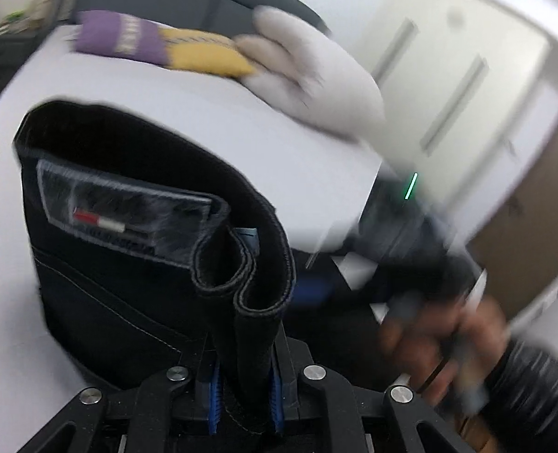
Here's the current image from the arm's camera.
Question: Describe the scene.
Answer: A black piece of fabric is bunched up close to the camera, above a pale surface that looks like a bed. Purple and yellow pillows lie in the background. On the right, a blurry hand is holding a dark device.

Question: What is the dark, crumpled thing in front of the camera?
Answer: It looks like a piece of black fabric, possibly a garment.

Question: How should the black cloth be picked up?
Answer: Pinch a raised fold and lift gently.

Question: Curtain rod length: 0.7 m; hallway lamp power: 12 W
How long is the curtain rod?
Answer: The curtain rod is 0.7 m long.

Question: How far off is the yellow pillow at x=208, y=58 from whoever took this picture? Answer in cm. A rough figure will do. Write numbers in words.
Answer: One hundred seventeen centimetres.

